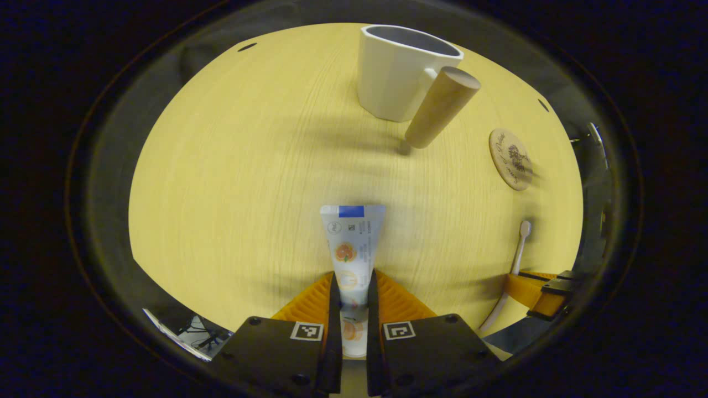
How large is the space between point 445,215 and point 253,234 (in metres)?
0.191

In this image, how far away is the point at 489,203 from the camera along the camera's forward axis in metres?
0.160

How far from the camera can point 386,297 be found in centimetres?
10.1

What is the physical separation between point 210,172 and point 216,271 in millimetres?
134

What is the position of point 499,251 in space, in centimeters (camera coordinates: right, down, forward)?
(18.0, 7.2, 15.3)

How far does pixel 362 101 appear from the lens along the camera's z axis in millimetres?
158

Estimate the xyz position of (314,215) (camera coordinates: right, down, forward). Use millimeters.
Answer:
(-35, 15, 153)

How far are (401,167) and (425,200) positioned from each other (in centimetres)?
4.3

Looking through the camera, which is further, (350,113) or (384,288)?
(350,113)

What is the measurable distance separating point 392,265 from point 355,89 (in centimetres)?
22.3

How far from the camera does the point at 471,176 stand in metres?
0.162

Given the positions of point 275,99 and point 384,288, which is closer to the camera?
point 384,288

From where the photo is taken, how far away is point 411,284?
0.484 ft

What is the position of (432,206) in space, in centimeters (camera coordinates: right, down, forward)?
(7.6, 0.7, 15.7)

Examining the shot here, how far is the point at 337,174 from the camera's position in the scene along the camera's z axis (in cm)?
15.9

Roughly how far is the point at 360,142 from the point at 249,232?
150mm

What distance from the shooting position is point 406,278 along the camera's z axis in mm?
148

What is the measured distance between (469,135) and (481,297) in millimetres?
233

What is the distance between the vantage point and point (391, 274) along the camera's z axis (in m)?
0.149

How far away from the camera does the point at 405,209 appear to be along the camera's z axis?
0.514 feet
